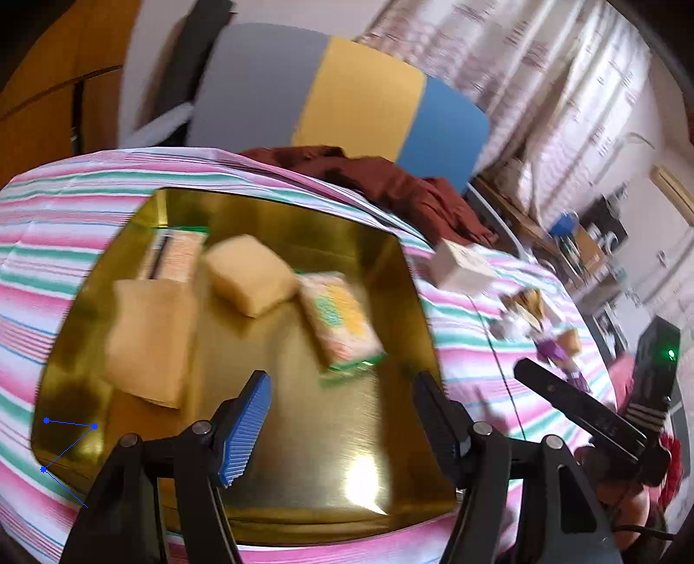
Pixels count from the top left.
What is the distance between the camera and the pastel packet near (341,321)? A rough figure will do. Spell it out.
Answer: twenty-three centimetres
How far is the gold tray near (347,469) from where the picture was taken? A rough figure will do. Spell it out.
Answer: seventeen centimetres
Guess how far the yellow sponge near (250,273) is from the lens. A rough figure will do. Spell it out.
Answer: twenty-one centimetres
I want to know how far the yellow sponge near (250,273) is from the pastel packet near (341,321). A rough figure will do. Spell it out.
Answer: nine centimetres
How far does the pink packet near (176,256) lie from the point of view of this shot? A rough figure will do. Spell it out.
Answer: twenty-one centimetres
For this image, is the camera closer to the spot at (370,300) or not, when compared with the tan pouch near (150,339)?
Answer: no
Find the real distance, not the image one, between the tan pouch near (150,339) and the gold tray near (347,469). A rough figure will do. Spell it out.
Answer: sixteen centimetres
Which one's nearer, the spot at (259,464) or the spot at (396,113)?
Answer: the spot at (259,464)
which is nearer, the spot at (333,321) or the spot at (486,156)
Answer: the spot at (333,321)
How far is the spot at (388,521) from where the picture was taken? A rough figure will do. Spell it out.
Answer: fourteen centimetres
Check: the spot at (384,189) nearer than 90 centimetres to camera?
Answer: yes
